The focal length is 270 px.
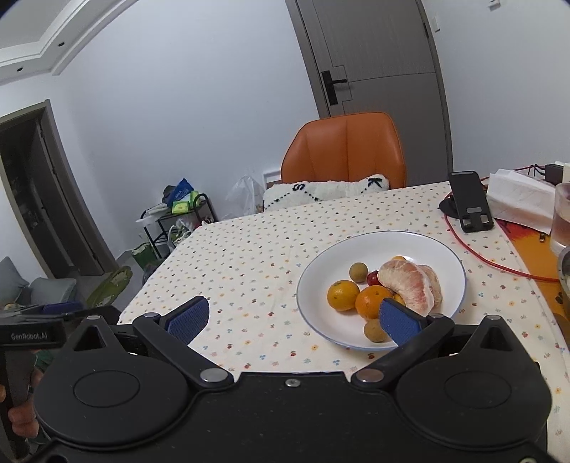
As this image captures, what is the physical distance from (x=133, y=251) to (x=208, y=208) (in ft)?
2.74

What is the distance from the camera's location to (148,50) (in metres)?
1.49

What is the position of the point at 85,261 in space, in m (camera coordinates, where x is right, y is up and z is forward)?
(-2.455, -0.306, 2.426)

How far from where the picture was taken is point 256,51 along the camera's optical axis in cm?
146.5

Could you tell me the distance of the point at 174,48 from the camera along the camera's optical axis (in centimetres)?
148.3

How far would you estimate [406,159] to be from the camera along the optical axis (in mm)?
1687

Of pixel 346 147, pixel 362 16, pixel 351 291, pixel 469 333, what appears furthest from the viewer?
pixel 362 16

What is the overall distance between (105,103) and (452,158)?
2906 mm

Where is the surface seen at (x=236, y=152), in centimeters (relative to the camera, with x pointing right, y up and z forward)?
(-41.7, 61.0, 186.5)

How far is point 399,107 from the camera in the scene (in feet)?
4.98

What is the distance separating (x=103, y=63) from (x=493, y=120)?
290.3 cm

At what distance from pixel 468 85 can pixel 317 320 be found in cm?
148.7

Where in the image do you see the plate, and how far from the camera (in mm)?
(321, 271), 362 mm

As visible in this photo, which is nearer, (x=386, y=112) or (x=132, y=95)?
(x=386, y=112)

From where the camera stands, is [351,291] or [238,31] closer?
[351,291]

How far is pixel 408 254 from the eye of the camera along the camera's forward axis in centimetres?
34.9

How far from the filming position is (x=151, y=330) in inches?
2.92

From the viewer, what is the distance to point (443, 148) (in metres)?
1.59
